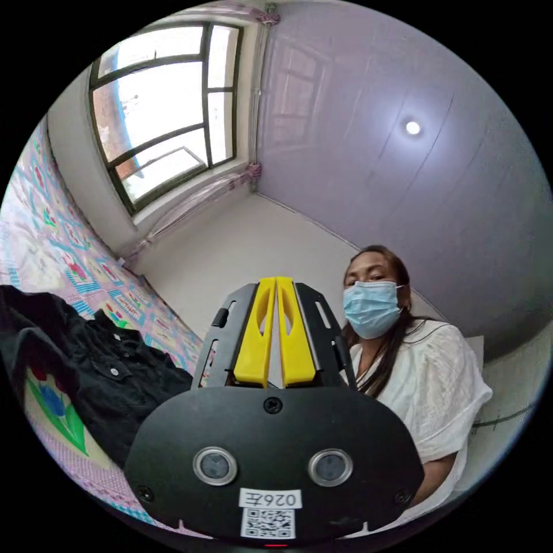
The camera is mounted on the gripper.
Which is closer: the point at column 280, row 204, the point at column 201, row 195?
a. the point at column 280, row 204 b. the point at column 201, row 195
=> b.
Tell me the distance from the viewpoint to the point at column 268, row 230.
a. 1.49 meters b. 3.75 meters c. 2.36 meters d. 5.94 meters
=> c.
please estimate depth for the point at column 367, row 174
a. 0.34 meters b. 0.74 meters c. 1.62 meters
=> c.
